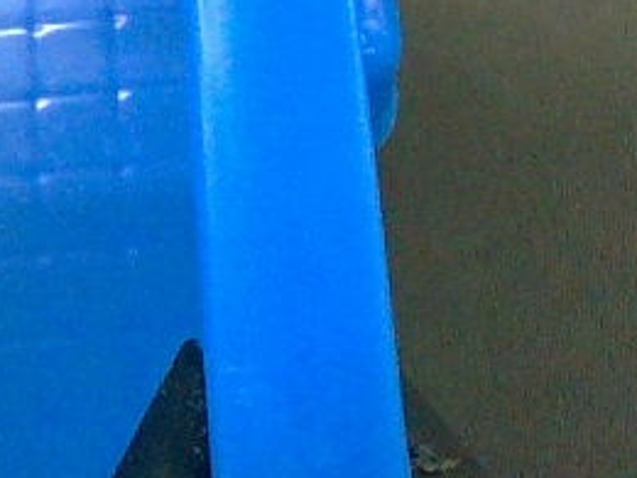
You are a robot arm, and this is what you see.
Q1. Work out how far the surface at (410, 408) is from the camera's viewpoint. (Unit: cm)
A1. 8.8cm

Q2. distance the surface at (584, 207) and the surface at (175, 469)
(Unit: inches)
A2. 11.2in

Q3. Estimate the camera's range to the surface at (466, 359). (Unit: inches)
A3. 12.6in

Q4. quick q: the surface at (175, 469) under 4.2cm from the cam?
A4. no

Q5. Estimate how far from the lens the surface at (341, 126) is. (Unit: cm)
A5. 8.0cm

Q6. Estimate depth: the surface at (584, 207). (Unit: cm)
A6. 34.7cm

